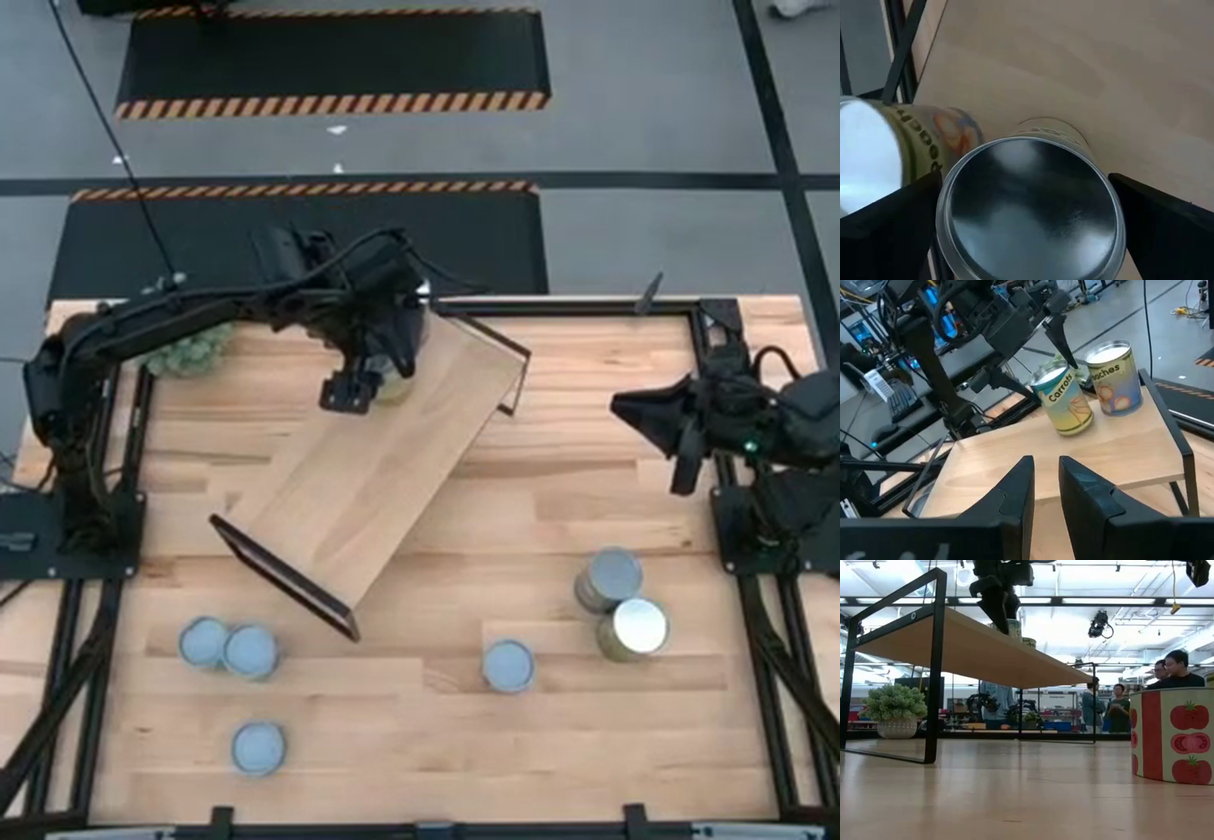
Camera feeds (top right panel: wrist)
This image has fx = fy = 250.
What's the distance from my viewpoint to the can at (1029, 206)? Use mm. Looks like 94mm.
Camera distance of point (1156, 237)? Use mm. About 81mm.
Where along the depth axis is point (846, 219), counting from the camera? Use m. Point (846, 219) sits about 0.059m away.
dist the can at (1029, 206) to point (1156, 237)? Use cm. ~4.2cm
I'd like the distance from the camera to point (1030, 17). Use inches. Point (1030, 17) sits about 7.3in away.
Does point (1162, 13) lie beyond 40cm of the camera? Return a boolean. false
